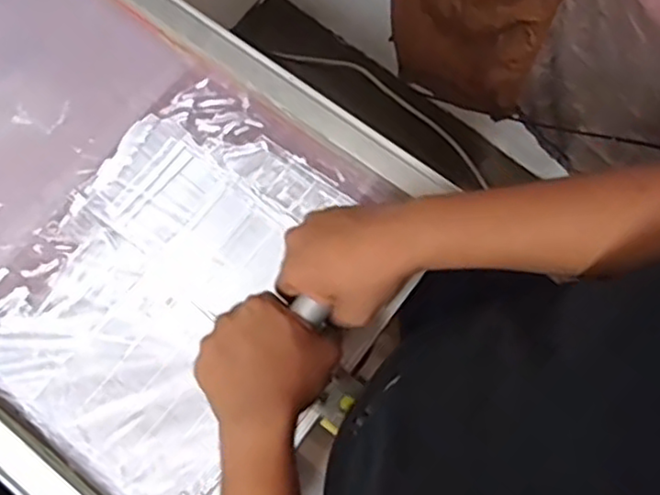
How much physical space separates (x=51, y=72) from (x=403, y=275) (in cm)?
48.0

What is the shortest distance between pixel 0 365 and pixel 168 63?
35.1cm

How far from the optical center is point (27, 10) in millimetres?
770

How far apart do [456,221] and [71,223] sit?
0.419 m

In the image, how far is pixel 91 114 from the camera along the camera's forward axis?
2.425ft

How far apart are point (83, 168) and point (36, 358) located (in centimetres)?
19.7

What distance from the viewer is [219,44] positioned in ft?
2.387

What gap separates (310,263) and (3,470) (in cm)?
34.7

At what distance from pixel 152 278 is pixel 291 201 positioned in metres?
0.157

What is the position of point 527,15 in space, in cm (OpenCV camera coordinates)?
(31.3, -37.0, 105.1)

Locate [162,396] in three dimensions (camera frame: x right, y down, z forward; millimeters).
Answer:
(-156, 138, 664)

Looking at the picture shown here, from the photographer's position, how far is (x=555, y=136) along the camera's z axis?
1301 millimetres

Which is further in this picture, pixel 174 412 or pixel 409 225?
pixel 174 412

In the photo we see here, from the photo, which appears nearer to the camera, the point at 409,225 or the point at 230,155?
the point at 409,225

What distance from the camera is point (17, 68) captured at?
2.478 ft

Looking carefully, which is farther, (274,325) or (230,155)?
(230,155)

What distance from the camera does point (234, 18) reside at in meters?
1.787

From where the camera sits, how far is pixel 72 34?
76.2 cm

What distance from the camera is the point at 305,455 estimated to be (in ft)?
2.933

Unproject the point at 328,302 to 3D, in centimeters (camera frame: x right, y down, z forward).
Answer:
(0.0, 4.2, 54.5)

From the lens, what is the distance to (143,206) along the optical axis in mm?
712
